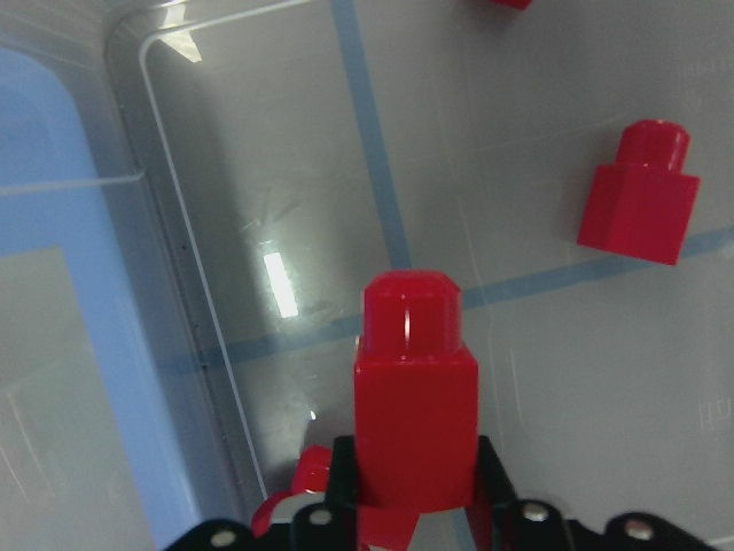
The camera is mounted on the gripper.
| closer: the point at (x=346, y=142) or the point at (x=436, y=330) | point at (x=436, y=330) |
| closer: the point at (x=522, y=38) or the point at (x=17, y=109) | point at (x=17, y=109) |
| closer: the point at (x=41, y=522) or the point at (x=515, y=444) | point at (x=41, y=522) |
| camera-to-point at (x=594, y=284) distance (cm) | 25 |
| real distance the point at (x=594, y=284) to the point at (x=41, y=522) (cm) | 23 |
